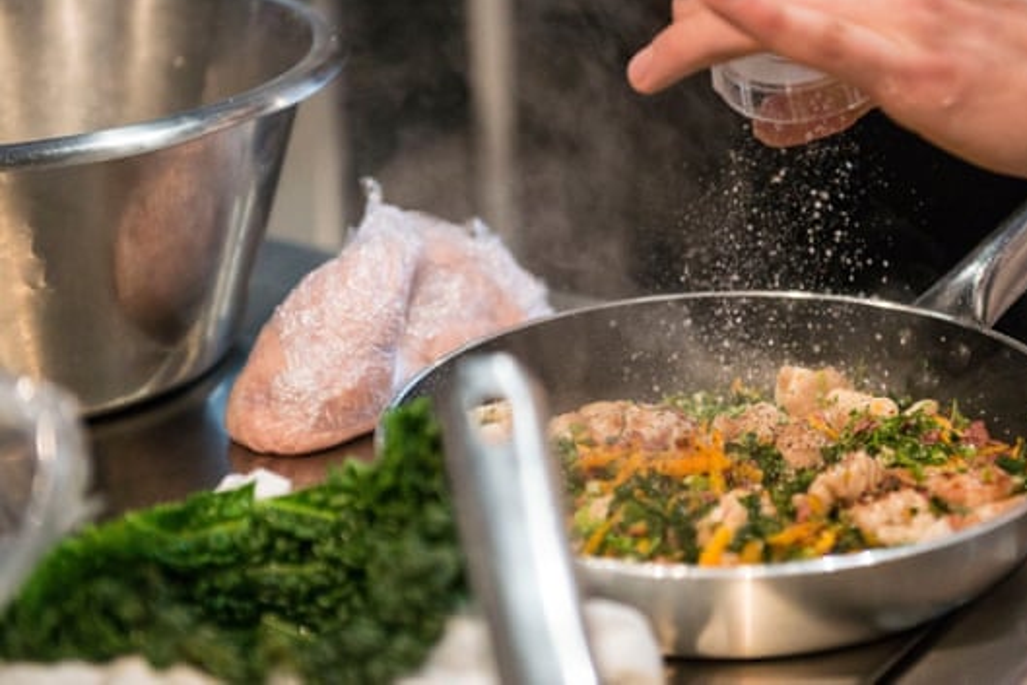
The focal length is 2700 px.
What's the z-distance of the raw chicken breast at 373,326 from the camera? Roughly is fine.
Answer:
Around 111 centimeters
